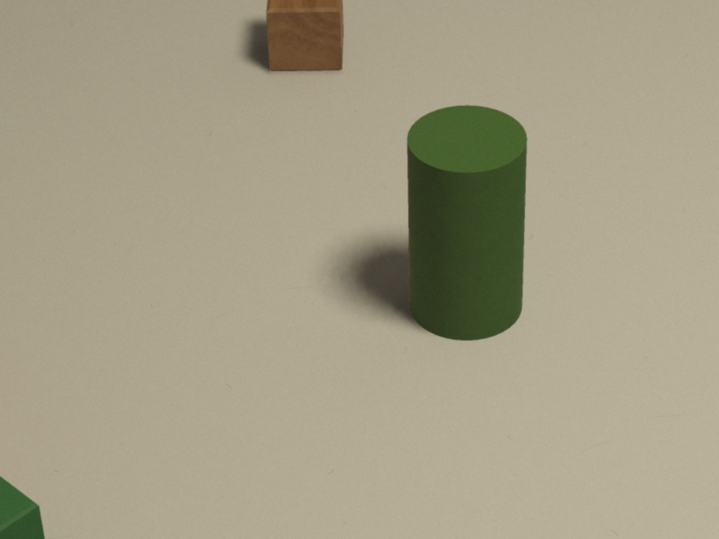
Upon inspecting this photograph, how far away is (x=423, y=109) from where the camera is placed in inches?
37.29

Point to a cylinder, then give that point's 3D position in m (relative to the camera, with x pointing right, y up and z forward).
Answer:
[466, 221], at (0.041, 0.019, 0.776)

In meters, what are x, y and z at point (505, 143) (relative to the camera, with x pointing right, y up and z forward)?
(0.056, 0.049, 0.777)

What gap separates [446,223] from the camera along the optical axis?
779 millimetres

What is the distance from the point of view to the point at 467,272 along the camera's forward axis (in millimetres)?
792

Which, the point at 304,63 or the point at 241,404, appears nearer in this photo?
the point at 241,404

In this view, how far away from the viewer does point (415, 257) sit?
80.3cm

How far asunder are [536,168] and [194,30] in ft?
0.67

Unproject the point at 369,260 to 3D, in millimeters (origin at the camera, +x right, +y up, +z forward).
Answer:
(4, 4, 856)

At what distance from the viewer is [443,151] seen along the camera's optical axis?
0.77 m

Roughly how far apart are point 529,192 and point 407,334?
111mm

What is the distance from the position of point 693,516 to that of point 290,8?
0.34 metres

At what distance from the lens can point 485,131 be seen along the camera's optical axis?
0.78 metres

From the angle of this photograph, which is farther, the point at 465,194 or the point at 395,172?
the point at 395,172

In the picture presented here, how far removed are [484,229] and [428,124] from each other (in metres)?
0.05

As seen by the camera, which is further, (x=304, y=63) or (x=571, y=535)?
(x=304, y=63)

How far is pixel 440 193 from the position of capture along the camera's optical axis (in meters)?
0.77

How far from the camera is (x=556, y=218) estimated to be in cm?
87.6
